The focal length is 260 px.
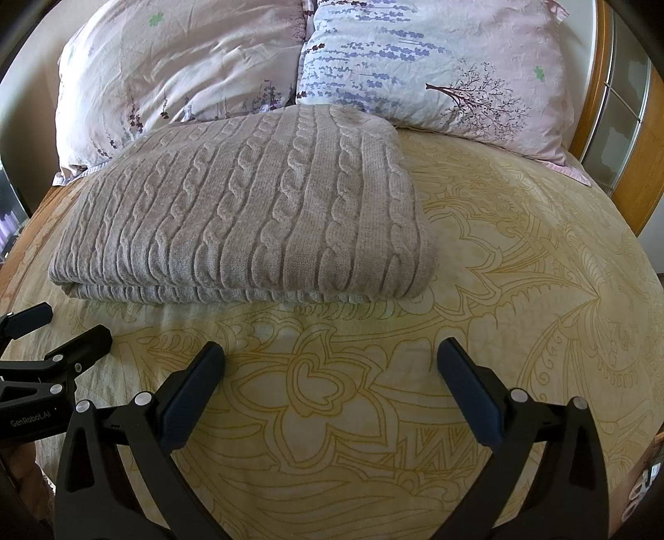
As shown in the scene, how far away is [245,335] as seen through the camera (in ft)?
0.355

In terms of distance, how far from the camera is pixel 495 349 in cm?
10.4

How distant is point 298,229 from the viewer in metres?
0.098

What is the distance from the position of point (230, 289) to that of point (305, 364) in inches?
1.75

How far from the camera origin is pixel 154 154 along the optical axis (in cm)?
13.1

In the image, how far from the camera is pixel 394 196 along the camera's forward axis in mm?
111

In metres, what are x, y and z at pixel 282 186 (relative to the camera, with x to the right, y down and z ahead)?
(-0.022, -0.039, 0.111)

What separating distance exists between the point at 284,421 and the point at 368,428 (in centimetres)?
3.3

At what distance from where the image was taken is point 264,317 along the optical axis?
11.4 cm

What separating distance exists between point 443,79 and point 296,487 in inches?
13.59

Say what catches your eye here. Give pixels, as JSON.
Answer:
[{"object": "wooden headboard", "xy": [639, 158]}]

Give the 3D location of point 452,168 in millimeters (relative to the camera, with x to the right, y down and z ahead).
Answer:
(115, -99, 212)

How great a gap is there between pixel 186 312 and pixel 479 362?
0.471ft

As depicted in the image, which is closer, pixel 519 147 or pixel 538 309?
pixel 538 309

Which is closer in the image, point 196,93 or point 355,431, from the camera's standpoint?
point 355,431

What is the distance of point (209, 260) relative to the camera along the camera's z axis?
94mm

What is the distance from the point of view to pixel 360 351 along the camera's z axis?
0.106 metres
